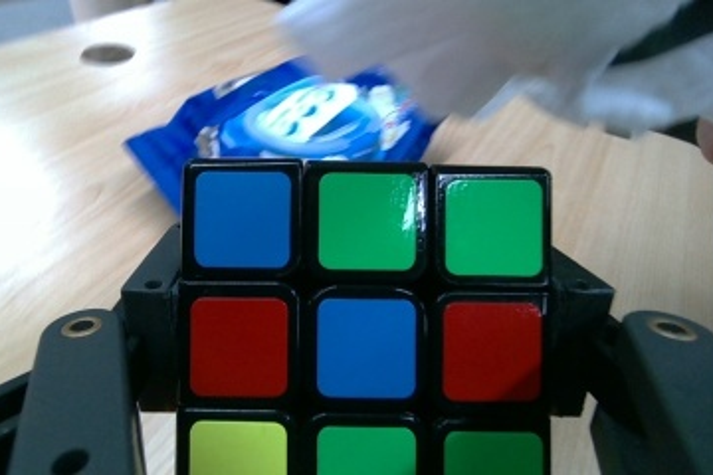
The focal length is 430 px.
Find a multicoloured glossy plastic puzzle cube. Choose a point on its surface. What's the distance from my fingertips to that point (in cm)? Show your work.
Where the fingertips would meet: pixel (336, 245), depth: about 11.2 cm
Multicoloured glossy plastic puzzle cube: pixel (361, 311), depth: about 7.2 cm
Ahead = object depth - fingertip depth = 7.2 - 11.2 = -4.0 cm
Right of the fingertips: about 0.1 cm
Down from the fingertips: about 1.1 cm
Total distance = sqrt(ahead^2 + right^2 + down^2) = sqrt((-4.0)^2 + 0.1^2 + 1.1^2) = 4.1 cm
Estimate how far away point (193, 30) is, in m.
0.48
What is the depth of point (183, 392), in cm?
7.4
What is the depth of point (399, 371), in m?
0.07
